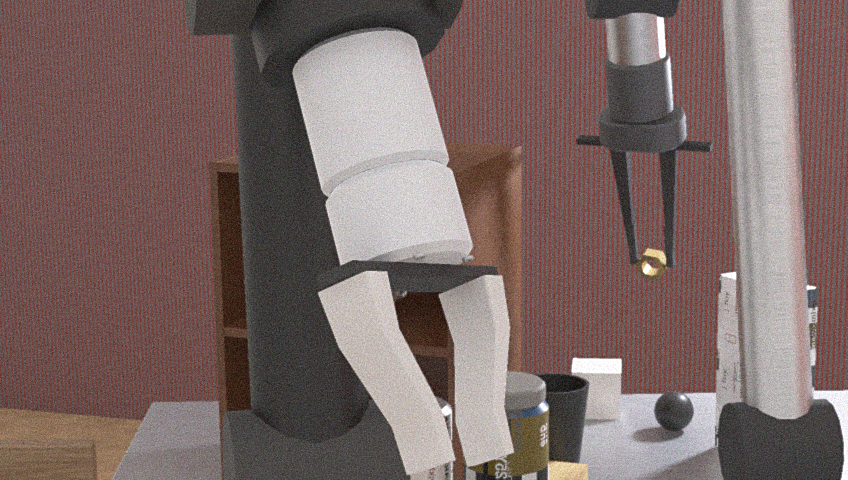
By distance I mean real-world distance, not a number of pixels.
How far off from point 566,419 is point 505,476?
19.5 cm

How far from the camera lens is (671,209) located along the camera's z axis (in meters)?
1.42

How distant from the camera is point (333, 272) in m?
0.60

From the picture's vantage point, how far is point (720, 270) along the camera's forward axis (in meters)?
3.96

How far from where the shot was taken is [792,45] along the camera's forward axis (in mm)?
1098

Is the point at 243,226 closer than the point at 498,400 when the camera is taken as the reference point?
No

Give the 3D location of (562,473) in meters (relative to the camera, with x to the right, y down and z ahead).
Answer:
(0.122, 0.206, 1.331)

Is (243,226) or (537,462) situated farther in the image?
(537,462)

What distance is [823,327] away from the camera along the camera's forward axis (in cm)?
391.2

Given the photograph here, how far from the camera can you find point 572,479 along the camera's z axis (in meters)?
1.32

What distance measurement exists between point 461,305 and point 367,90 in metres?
0.11

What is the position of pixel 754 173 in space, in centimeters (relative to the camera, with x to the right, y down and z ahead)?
(23.7, -4.8, 108.5)

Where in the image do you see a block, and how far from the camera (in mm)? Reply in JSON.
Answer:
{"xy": [601, 387], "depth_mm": 1554}

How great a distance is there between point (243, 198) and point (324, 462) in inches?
7.41

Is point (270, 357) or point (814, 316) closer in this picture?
point (270, 357)

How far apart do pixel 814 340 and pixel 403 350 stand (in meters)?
0.87

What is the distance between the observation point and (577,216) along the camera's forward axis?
4043 millimetres

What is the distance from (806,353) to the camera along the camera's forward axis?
3.551 feet
